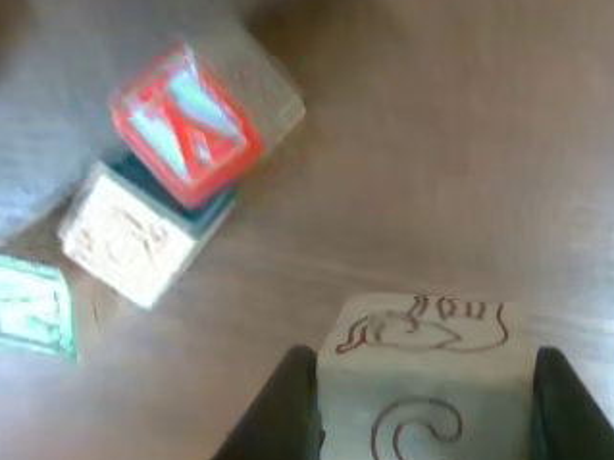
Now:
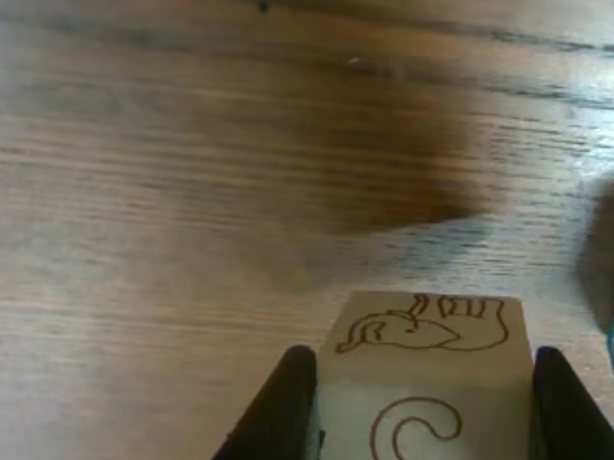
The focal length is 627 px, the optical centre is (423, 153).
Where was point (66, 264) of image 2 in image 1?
hidden
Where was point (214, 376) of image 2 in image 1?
out of view
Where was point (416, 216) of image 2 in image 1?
hidden
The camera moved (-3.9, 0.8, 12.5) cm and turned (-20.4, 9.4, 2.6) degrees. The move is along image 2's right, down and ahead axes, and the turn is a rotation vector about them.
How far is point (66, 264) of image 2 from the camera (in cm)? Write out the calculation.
In image 1: hidden, so can't triangulate
Estimated depth ~ 11.9 cm
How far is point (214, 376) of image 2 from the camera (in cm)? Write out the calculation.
In image 1: out of view, so can't triangulate
Estimated depth ~ 14.8 cm
